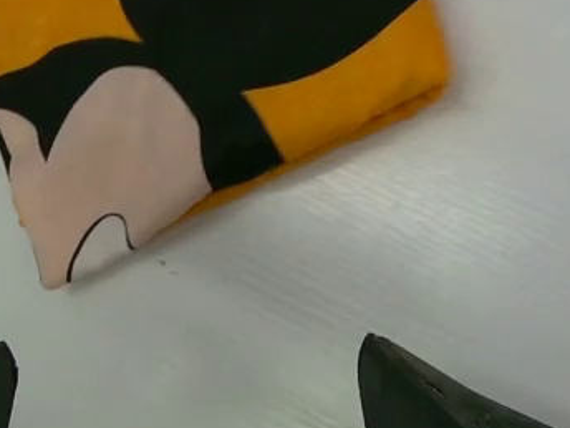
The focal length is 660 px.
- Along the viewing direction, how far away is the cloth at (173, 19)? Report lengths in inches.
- around 11.5 in
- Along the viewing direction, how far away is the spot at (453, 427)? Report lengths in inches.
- around 3.8 in
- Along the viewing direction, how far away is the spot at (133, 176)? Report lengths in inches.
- around 11.5 in
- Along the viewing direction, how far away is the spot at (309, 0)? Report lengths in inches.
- around 10.6 in
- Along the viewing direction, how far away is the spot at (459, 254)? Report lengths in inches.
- around 10.1 in
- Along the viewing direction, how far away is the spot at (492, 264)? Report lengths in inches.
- around 9.9 in
